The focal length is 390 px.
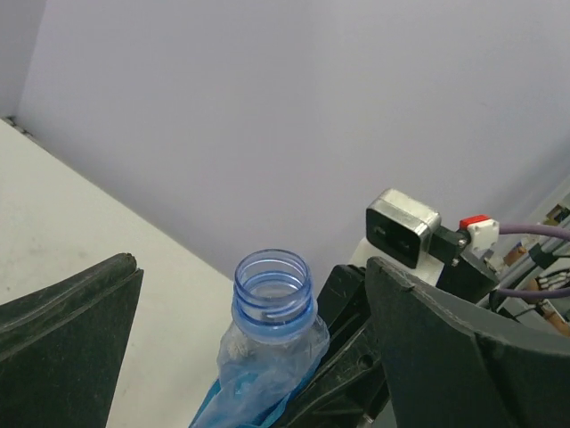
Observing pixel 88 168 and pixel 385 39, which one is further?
pixel 88 168

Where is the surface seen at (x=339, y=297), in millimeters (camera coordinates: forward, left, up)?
(255, -36, -55)

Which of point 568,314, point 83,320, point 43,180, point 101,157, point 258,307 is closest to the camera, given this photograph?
point 83,320

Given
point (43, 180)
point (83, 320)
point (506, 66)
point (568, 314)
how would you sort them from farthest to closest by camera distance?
point (43, 180) > point (506, 66) > point (568, 314) > point (83, 320)

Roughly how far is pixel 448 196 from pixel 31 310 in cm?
76.9

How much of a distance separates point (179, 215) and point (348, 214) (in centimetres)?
36.9

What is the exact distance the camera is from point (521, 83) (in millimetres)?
670

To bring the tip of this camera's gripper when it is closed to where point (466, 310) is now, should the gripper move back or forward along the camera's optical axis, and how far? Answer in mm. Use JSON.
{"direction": "back", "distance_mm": 56}

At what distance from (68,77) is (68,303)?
33.92 inches

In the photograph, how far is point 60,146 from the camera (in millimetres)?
850

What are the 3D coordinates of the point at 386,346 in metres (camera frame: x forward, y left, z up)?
(0.126, -0.033, -0.043)

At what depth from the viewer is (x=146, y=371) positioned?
21.31 inches

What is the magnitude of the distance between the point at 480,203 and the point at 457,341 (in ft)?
2.473

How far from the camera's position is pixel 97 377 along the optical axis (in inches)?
4.29

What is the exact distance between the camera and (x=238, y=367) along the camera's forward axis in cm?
17.2

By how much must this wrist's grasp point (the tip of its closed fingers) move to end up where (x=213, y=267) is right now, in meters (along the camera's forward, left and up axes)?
(0.724, 0.151, -0.105)

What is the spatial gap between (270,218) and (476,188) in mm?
401

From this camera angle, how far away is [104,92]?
0.784m

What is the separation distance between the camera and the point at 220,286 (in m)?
0.773

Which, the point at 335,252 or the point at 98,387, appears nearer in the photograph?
the point at 98,387

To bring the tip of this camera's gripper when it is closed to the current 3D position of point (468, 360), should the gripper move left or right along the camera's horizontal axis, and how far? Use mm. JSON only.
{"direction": "right", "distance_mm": 49}

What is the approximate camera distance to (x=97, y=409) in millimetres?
109

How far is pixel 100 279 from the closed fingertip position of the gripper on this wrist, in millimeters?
56

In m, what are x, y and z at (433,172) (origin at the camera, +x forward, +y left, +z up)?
(0.743, -0.279, 0.078)

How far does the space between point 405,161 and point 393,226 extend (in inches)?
20.74

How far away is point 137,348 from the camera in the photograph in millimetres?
561

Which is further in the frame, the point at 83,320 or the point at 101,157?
the point at 101,157
